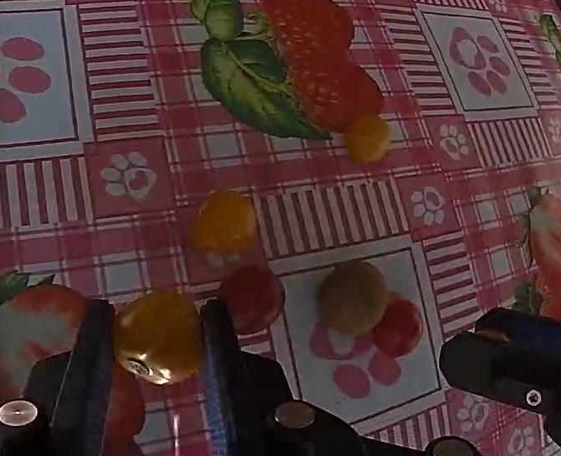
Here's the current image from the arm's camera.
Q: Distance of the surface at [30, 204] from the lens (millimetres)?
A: 159 mm
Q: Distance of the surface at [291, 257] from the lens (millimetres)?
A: 191 mm
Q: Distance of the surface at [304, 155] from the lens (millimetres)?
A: 204 mm
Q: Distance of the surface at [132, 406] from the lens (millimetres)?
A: 155 mm
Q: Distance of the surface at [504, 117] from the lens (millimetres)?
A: 262 mm
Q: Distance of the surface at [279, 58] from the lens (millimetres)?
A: 213 mm
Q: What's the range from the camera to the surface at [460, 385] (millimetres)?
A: 161 mm
